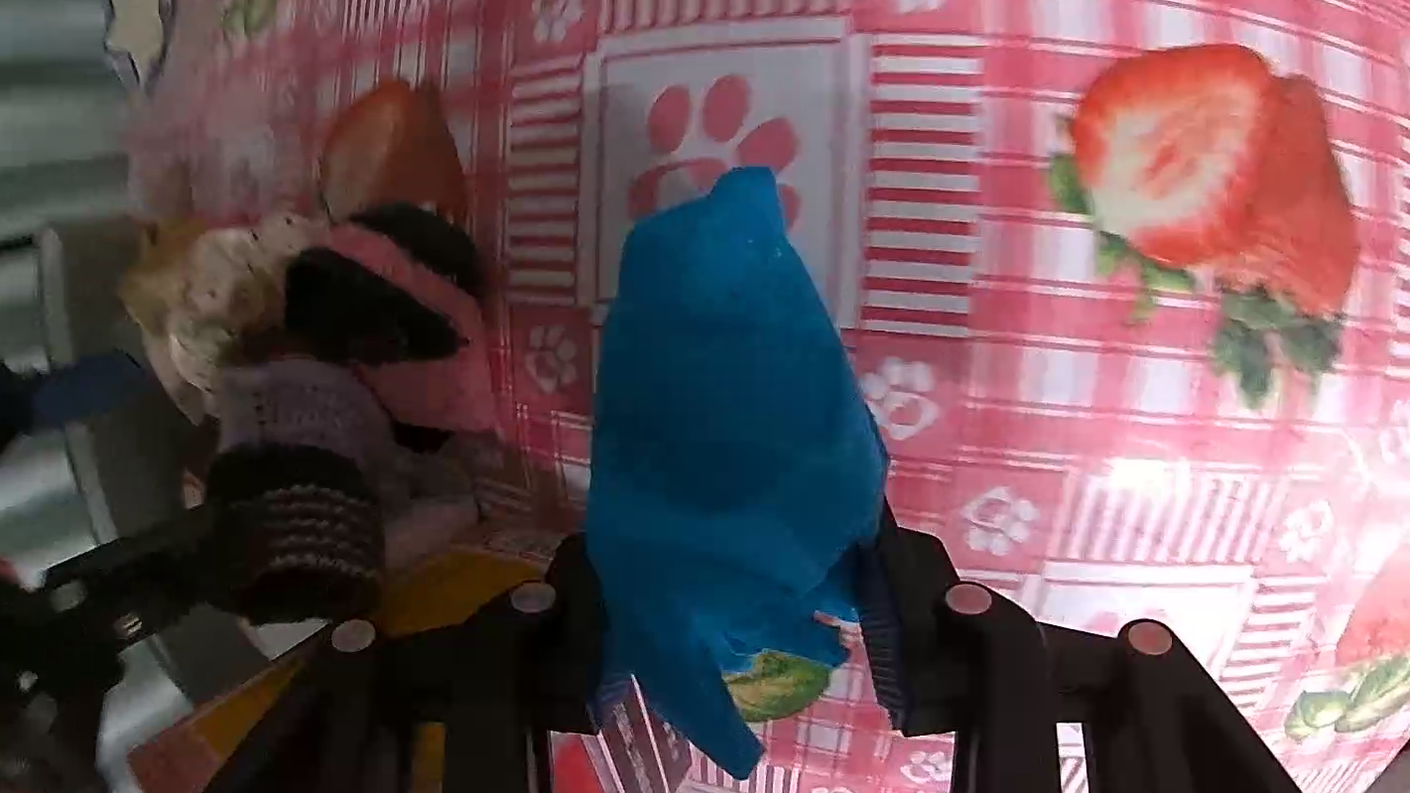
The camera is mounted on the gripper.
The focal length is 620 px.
- the blue cloth width estimate: 4.4 cm
- the blue cloth depth (from camera): 8.6 cm
